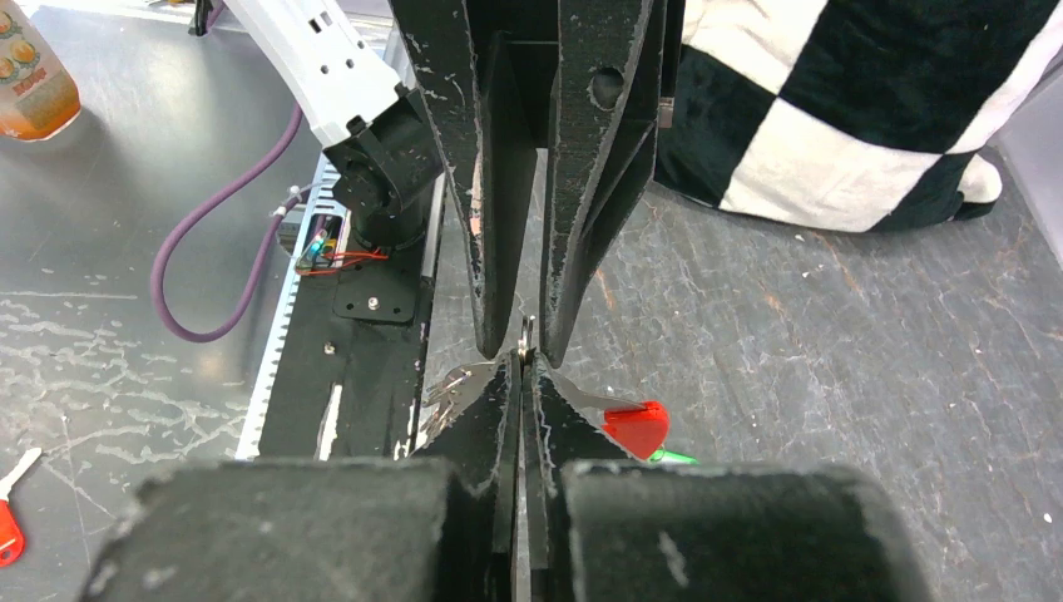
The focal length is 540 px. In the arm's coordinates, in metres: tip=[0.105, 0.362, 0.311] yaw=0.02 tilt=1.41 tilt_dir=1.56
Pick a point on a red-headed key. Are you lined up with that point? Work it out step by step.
Red-headed key: at (31, 457)
Spot straight below the gripper: (469, 520)
Error right in the picture ≈ -0.314 m
Error up in the picture ≈ 0.036 m
Picture right, in the arm's axes = (cos(yaw), sin(yaw)) = (cos(0.02), sin(0.02)) = (1.000, 0.020)
Picture up, in the arm's axes = (-sin(yaw), cos(yaw)) = (-0.020, 1.000)
Move = error right × picture right + error up × picture up = -0.314 × (1.000, 0.020) + 0.036 × (-0.020, 1.000) = (-0.315, 0.030) m
Target = tip + move = (0.105, 0.362) + (-0.315, 0.030) = (-0.210, 0.392) m
Distance to move = √((-0.315)² + 0.030²) = 0.316 m
Lined up (within 0.02 m)? 0.316 ≥ 0.02, so no
